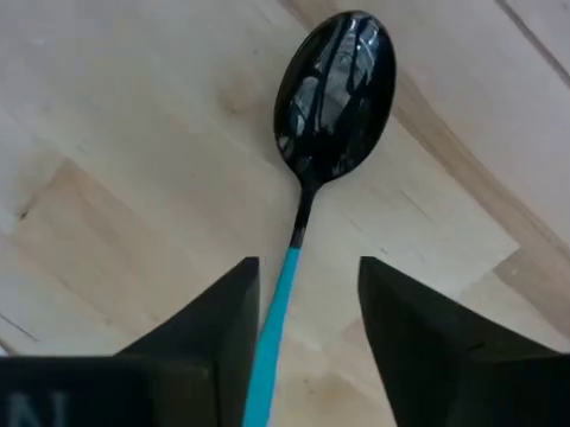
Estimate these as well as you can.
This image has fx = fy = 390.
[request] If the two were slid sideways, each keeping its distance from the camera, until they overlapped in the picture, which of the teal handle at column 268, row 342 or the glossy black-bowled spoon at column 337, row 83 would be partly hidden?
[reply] The teal handle
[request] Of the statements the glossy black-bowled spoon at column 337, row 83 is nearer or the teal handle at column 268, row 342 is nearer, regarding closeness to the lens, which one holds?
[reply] The glossy black-bowled spoon is nearer
